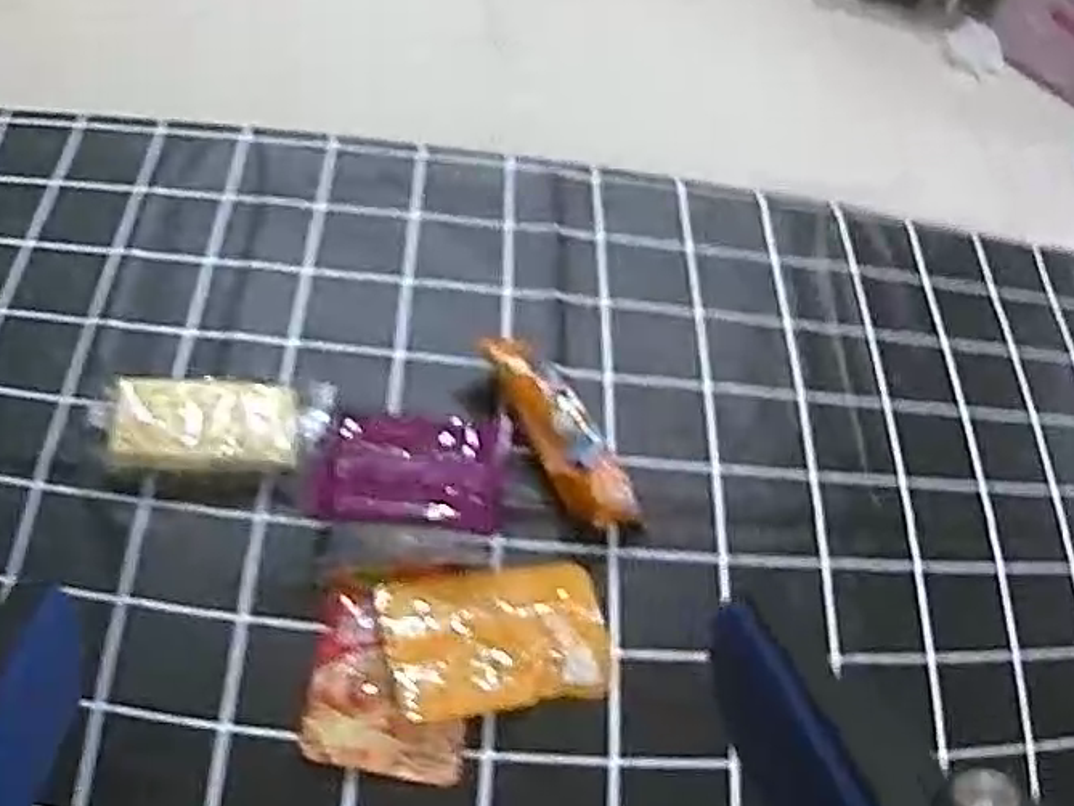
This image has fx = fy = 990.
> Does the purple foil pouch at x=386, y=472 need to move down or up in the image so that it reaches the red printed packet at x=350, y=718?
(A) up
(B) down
B
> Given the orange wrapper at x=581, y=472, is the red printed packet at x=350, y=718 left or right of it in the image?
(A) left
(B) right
A
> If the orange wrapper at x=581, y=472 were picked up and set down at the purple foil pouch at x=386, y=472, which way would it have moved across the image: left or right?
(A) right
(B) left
B
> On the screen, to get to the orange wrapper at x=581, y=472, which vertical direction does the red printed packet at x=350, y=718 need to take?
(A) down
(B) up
B
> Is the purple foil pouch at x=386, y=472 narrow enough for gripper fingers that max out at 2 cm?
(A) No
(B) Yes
A
